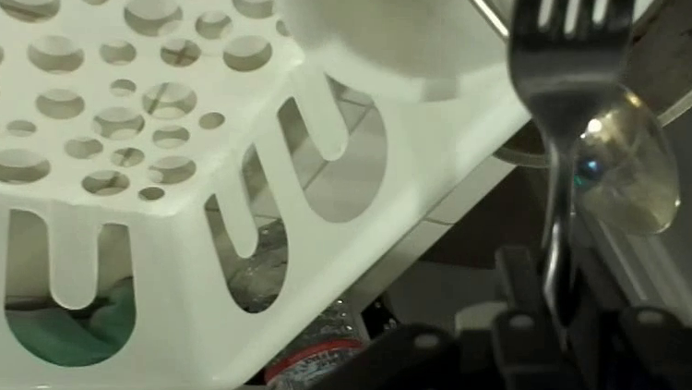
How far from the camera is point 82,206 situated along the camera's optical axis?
1.262 feet

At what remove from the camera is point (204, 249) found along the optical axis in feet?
1.29

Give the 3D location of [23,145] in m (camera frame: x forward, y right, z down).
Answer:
(0.343, -0.151, -0.023)

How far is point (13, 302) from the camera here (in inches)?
18.30

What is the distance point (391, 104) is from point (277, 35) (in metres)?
0.08

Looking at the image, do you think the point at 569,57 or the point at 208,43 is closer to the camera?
the point at 569,57

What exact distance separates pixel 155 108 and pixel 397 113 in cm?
13.1

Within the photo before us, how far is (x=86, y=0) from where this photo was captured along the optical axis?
11.42 inches

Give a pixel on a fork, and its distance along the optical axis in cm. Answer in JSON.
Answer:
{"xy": [569, 70], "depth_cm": 14.2}

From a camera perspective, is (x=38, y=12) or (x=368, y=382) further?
(x=38, y=12)

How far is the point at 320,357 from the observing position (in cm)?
40.8

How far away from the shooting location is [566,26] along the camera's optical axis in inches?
5.41

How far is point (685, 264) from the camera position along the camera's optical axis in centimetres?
123.2

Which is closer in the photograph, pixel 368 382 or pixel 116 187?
pixel 368 382

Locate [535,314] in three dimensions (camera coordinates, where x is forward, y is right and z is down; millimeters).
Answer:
(125, 36, 23)

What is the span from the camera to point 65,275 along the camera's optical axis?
358 mm

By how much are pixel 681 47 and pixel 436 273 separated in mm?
2309

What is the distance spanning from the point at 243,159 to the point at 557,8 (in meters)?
0.26
